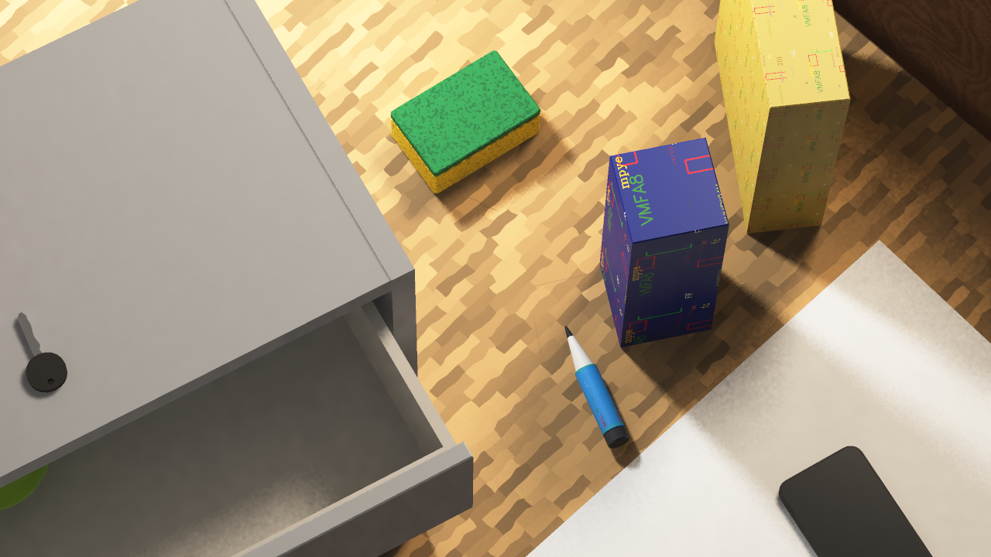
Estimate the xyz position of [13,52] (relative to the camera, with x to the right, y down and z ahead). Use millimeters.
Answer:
(-376, -176, 2752)

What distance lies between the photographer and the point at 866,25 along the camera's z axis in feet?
9.48

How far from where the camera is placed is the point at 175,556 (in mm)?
2216

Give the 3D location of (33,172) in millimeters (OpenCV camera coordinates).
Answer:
(-288, -66, 2199)

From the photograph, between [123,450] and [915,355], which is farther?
[915,355]

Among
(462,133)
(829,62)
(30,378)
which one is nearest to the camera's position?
(30,378)

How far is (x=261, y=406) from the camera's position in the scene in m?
2.26

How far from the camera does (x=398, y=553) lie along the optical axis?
8.508ft

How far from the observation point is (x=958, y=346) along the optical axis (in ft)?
8.73

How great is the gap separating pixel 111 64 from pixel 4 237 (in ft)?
0.44

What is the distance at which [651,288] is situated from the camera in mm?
2565

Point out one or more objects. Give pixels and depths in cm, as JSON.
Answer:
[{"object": "marker", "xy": [597, 395], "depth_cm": 262.5}]

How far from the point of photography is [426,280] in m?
2.68

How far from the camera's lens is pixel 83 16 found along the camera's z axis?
108.88 inches

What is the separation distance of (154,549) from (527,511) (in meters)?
0.46

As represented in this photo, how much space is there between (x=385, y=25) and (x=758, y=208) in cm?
33.7

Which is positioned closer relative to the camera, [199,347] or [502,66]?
[199,347]

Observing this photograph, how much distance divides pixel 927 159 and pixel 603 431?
13.47 inches
